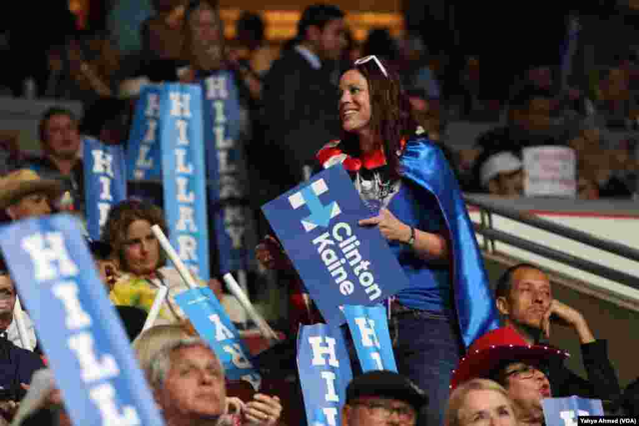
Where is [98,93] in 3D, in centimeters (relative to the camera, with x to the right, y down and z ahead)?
(-162, -87, 2689)

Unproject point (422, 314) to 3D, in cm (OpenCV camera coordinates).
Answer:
(41, 41, 1485)

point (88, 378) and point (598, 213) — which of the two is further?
point (598, 213)

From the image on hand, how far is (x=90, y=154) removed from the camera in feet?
64.5

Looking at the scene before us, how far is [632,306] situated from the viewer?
64.3 feet

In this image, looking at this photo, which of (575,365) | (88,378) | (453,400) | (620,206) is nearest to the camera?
(88,378)

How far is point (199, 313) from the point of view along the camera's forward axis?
15516mm

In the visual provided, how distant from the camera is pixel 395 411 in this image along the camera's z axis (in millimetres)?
13250

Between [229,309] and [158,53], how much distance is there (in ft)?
13.9

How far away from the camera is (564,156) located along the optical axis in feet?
77.3

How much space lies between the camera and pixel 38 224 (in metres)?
9.75

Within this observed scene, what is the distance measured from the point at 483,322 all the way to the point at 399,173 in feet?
2.35

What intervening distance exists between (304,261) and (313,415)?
832 millimetres

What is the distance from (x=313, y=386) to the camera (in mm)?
14367

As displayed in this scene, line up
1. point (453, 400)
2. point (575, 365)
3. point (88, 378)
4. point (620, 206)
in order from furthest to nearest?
point (620, 206)
point (575, 365)
point (453, 400)
point (88, 378)

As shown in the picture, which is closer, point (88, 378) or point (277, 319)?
point (88, 378)

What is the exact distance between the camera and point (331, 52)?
74.1 ft

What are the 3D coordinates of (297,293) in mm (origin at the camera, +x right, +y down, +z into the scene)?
(-90, 336, 15352)

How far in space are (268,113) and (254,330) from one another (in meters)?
3.72

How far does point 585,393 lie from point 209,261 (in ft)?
21.6

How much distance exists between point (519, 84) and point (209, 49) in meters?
7.48

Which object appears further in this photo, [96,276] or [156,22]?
[156,22]

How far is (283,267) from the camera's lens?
599 inches
